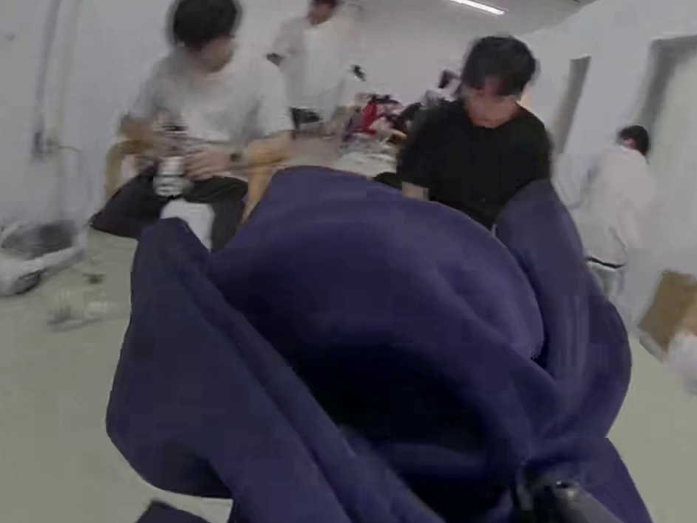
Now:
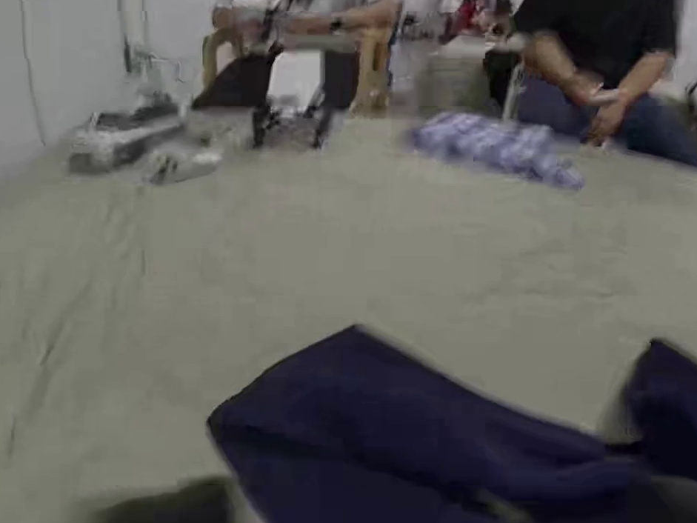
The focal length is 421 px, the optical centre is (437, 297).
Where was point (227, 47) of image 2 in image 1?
[131, 160]
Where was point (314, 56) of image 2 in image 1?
[203, 210]
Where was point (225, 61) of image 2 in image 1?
[127, 175]
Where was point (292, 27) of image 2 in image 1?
[192, 157]
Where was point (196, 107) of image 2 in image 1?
[94, 228]
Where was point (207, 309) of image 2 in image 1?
[107, 487]
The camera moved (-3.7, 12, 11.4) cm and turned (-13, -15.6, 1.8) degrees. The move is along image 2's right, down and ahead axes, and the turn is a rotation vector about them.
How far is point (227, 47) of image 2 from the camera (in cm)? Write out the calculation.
In image 1: (131, 160)
Lens distortion: too large to triangulate
Estimated depth ≈ 109.0 cm
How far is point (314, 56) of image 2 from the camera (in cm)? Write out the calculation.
In image 1: (203, 210)
Lens distortion: too large to triangulate
Estimated depth ≈ 73.3 cm
